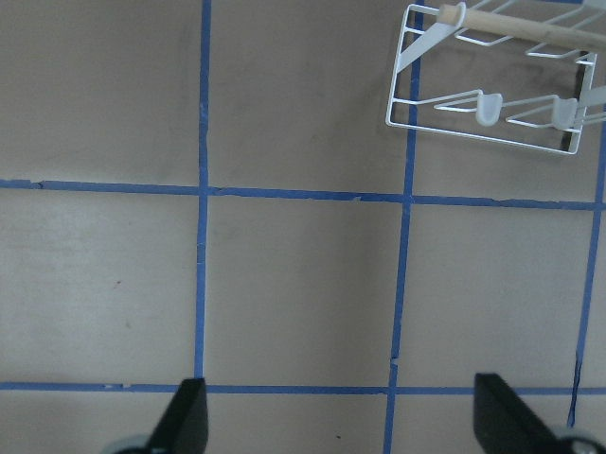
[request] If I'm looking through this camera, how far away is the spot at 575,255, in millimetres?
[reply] 542
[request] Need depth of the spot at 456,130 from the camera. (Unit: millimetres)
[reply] 514
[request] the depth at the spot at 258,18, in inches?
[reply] 19.1
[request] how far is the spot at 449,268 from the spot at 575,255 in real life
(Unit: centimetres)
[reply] 16.1
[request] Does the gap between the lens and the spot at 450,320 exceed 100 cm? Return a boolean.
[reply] false
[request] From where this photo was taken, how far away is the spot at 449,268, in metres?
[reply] 0.533
